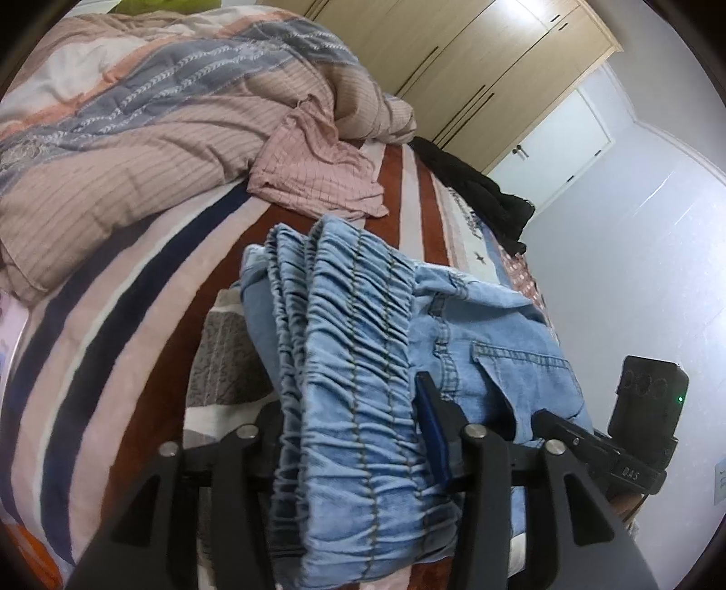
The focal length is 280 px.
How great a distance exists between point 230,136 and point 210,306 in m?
0.262

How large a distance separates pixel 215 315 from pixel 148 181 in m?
0.201

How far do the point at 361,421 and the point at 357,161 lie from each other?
1.853 feet

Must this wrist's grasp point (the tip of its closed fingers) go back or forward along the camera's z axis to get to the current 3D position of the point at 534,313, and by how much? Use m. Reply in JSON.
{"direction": "forward", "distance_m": 0.062}

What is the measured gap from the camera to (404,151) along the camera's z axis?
3.120ft

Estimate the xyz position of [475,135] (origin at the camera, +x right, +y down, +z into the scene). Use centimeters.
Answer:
(81.1, -121.1, 158.2)

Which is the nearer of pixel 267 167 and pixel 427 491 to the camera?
pixel 427 491

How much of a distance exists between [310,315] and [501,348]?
0.412ft

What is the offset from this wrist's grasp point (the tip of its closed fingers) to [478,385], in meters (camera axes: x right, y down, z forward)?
(0.063, 0.008, 0.005)

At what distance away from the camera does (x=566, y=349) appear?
1.718 m

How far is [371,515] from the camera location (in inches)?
2.38

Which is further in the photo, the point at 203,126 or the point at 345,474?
the point at 203,126

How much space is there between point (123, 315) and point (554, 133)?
10.220 feet

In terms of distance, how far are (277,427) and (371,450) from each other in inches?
1.18

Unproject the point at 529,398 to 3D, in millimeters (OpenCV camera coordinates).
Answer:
(105, 58, 144)

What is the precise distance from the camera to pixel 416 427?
0.287 feet

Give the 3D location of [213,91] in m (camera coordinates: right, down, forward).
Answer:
(-0.235, -0.340, 0.294)

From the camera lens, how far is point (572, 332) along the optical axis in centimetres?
171.8

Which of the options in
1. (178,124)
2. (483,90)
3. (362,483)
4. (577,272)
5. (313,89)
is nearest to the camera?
(362,483)

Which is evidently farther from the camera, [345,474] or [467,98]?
[467,98]

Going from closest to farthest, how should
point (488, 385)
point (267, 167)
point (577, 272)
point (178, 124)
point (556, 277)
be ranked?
point (488, 385) → point (178, 124) → point (267, 167) → point (577, 272) → point (556, 277)

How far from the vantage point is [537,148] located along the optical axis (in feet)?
6.478

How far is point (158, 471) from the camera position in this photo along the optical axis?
5.1 cm

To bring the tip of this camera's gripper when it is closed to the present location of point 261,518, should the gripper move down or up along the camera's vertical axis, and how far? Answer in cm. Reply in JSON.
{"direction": "down", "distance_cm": 1.9}

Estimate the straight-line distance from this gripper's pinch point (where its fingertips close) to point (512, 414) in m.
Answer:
0.091

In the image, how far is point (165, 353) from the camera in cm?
18.7

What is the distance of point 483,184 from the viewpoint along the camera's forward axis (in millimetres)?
976
